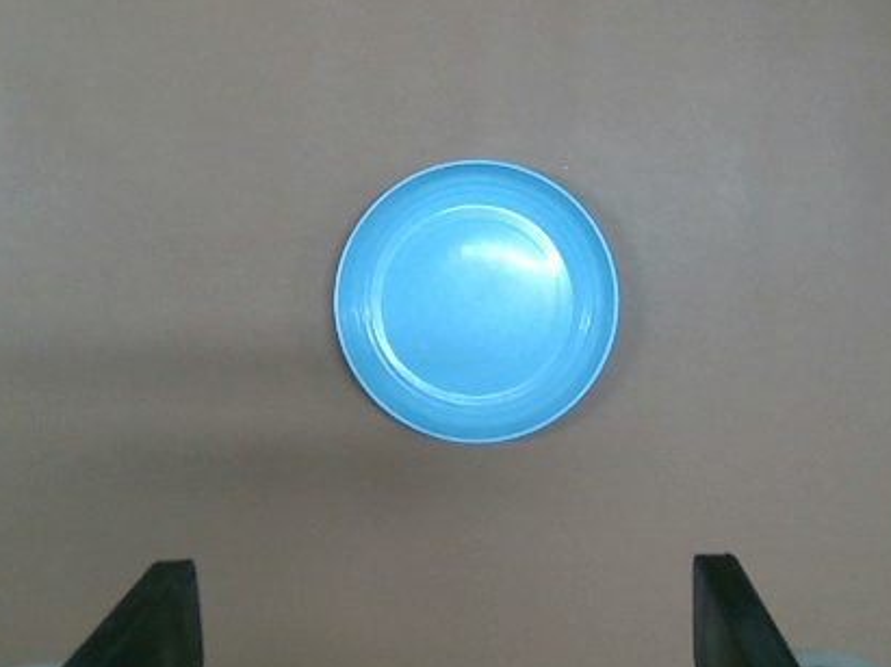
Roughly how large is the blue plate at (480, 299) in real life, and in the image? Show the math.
True size ~ 19.8 cm
Edges: (334, 302), (618, 302)
Size in the image = 618 - 334 = 284 px
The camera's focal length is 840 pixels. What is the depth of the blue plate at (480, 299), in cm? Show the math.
Distance from the camera = focal length * true size / size in the image = 840 * 19.8 / 284 = 58.6 cm
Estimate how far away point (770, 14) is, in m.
0.61
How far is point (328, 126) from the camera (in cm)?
60.7
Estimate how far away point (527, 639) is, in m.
0.60
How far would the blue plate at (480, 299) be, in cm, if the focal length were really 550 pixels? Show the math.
Distance from the camera = focal length * true size / size in the image = 550 * 19.8 / 284 = 38.3 cm
